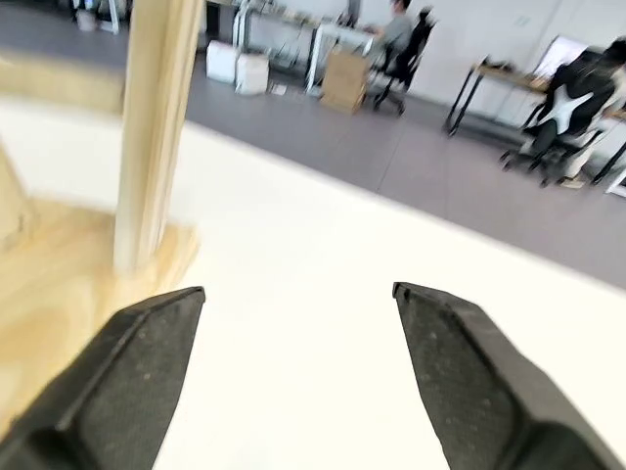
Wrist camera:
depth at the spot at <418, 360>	8.4 centimetres
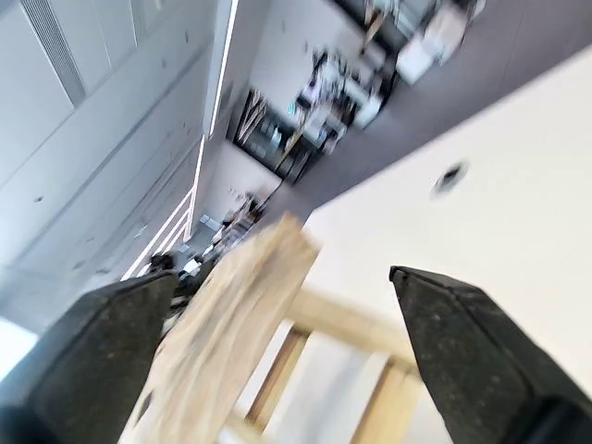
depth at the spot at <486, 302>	6.4 centimetres
